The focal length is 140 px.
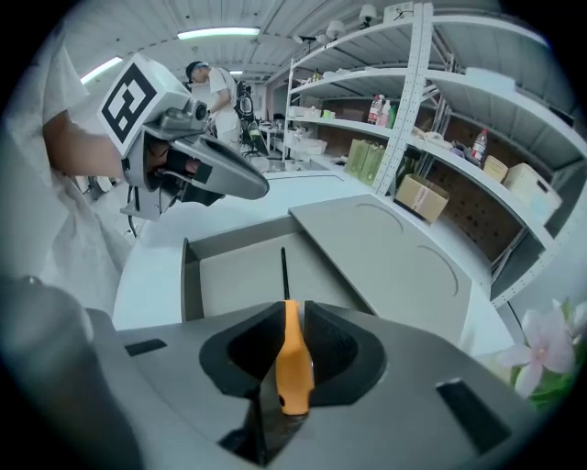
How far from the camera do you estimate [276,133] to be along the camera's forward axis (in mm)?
2913

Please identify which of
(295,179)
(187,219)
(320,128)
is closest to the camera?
(187,219)

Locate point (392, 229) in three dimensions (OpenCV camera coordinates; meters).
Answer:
(0.139, -0.007, 0.174)

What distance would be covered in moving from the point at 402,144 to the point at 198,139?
38.81 inches

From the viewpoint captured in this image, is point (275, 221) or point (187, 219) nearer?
point (275, 221)

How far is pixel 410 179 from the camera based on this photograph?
24.44 inches

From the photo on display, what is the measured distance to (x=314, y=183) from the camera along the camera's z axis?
386mm

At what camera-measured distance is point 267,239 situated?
0.644ft

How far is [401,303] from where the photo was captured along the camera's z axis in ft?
0.315

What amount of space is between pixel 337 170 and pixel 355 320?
131.4 centimetres

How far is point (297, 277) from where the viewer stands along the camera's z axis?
15.7cm

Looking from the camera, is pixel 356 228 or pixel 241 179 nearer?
pixel 241 179

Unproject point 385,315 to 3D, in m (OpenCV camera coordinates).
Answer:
(0.072, 0.063, 0.089)

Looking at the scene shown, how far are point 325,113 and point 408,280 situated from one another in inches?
65.93

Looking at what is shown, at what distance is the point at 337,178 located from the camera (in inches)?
17.49

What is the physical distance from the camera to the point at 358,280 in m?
0.111

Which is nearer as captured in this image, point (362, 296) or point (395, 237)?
point (362, 296)

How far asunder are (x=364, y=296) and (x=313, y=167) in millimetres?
1958

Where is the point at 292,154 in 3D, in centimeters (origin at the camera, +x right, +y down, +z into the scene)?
(-4.9, -171.8, 271.5)

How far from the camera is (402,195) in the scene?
0.699 m

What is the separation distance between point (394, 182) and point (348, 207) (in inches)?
37.11

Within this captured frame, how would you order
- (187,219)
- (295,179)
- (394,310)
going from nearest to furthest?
(394,310) < (187,219) < (295,179)

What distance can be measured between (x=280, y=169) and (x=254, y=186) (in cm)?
245.7
